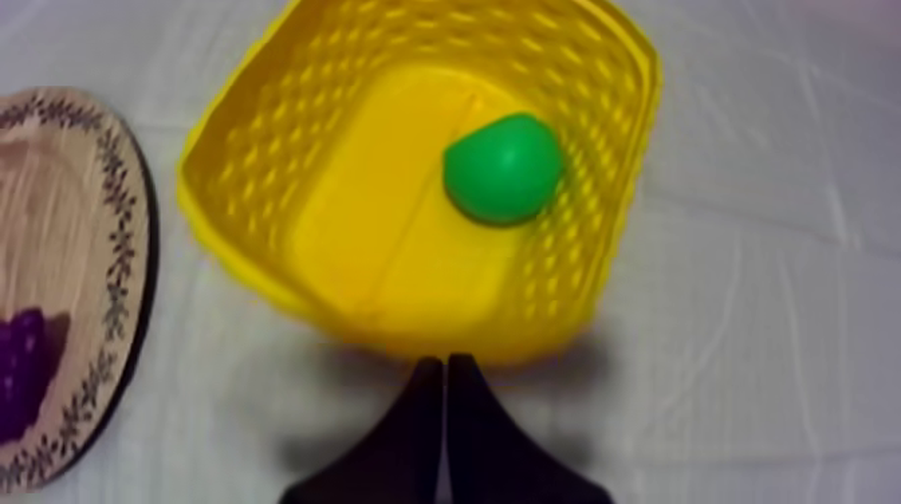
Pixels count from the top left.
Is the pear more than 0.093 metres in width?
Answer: no
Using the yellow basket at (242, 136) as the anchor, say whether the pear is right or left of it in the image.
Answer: right
